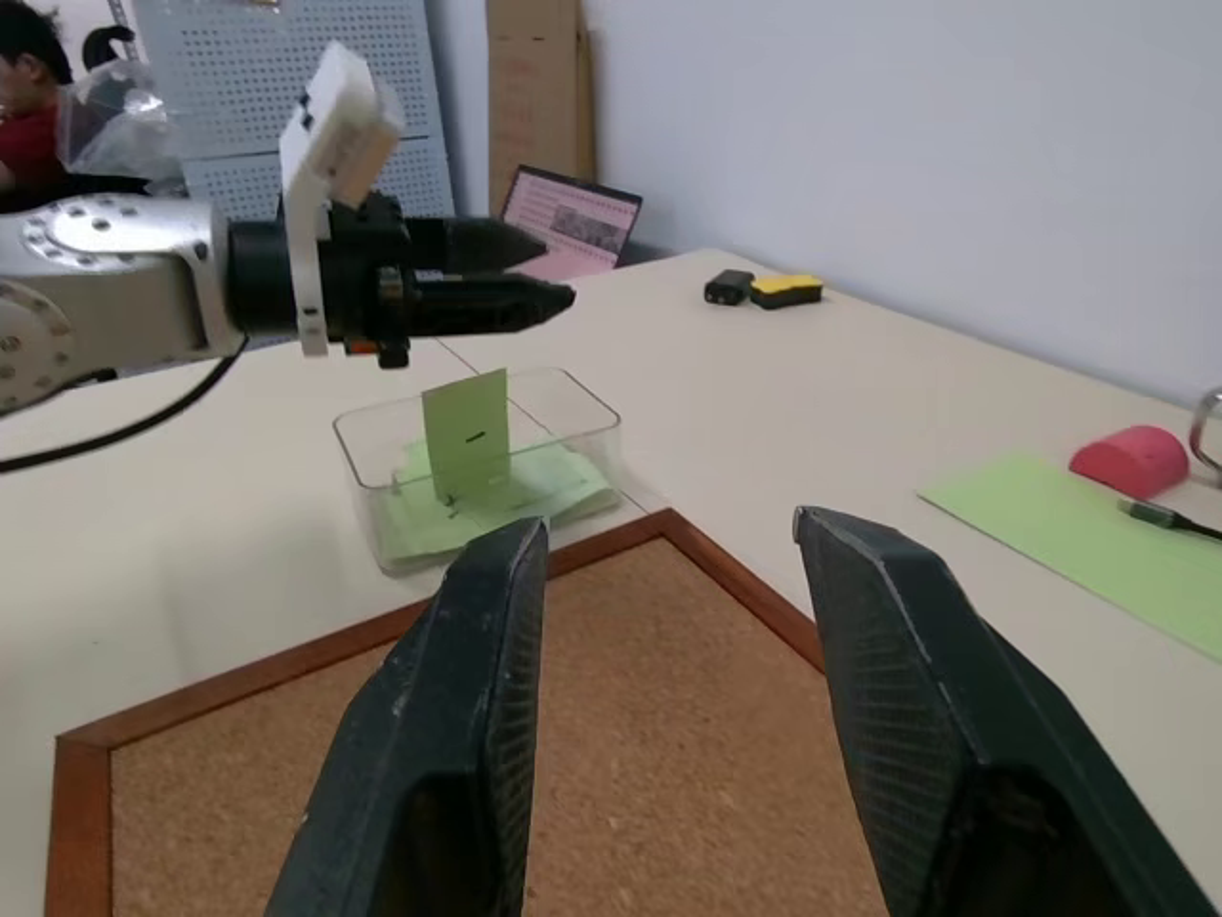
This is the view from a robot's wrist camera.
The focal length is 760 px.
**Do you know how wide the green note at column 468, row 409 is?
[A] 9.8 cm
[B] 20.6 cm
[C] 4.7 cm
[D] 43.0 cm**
C

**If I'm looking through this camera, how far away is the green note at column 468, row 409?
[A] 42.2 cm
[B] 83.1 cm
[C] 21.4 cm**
A

